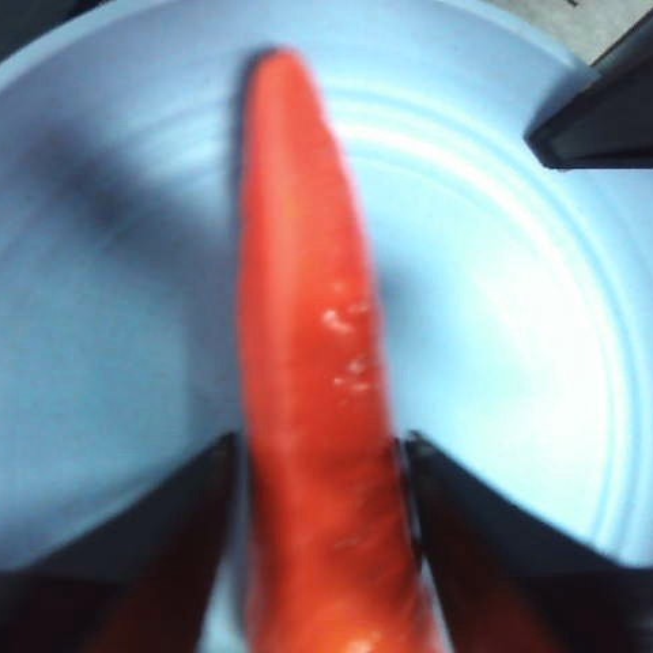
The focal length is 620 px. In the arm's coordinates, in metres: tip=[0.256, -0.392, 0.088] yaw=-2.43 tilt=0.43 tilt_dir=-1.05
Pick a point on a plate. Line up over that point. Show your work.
Plate: at (41, 342)
Where the gripper would land: (322, 452)
Offset right in the image ≈ -0.061 m
Offset up in the image ≈ 0.024 m
Image right, in the arm's axes = (cos(yaw), sin(yaw)) = (cos(-2.43), sin(-2.43)) = (-0.757, -0.653)
Image up, in the arm's axes = (-sin(yaw), cos(yaw)) = (0.653, -0.757)
Move = offset right × image right + offset up × image up = -0.061 × (-0.757, -0.653) + 0.024 × (0.653, -0.757) = (0.062, 0.022) m
Goal = tip + move = (0.256, -0.392) + (0.062, 0.022) = (0.318, -0.370) m
Distance to move = √(0.062² + 0.022²) = 0.066 m
Lined up before the move (within 0.02 m)? 0.066 ≥ 0.02, so no
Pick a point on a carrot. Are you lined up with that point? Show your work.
Carrot: at (313, 355)
Where the gripper would land: (322, 452)
Offset right in the image ≈ -0.002 m
Offset up in the image ≈ 0.020 m
Image right, in the arm's axes = (cos(yaw), sin(yaw)) = (cos(-2.43), sin(-2.43)) = (-0.757, -0.653)
Image up, in the arm's axes = (-sin(yaw), cos(yaw)) = (0.653, -0.757)
Move = offset right × image right + offset up × image up = -0.002 × (-0.757, -0.653) + 0.020 × (0.653, -0.757) = (0.015, -0.014) m
Goal = tip + move = (0.256, -0.392) + (0.015, -0.014) = (0.271, -0.406) m
Distance to move = √(0.015² + (-0.014)²) = 0.021 m
Lined up (within 0.02 m)? 0.021 ≥ 0.02, so no
